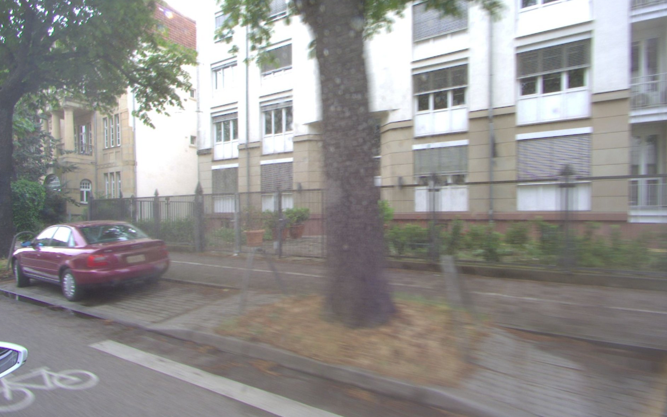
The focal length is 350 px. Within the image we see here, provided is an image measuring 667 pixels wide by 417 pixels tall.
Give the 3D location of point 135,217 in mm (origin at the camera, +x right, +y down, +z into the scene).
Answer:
(-8060, 363, 14112)

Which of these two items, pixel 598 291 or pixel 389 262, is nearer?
pixel 389 262

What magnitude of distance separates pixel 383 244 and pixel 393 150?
10931 millimetres

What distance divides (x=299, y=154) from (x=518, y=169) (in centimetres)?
958

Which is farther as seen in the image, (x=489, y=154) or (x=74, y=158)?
(x=74, y=158)

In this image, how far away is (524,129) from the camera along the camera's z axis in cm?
1215

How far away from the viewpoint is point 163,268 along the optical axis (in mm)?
7166

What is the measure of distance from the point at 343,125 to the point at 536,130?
10.7m

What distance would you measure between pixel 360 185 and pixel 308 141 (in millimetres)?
13270

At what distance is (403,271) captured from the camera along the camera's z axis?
7997 millimetres

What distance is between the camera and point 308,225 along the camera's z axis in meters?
16.8

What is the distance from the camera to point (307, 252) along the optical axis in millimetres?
11247

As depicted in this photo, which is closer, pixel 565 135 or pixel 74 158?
pixel 565 135

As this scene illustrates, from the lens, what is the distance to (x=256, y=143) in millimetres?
18443

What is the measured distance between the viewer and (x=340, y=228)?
157 inches

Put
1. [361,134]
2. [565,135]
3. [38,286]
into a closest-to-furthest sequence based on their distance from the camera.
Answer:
1. [361,134]
2. [38,286]
3. [565,135]

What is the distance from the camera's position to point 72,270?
6372 mm

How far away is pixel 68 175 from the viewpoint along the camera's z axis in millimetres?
25354

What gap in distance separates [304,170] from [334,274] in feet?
32.2

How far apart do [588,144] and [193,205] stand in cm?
1340

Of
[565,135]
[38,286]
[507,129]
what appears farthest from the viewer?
[507,129]

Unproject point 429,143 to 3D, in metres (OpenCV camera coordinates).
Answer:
(3.82, -2.50, 13.84)

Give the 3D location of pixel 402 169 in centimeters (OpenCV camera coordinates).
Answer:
(285, -156, 1439)
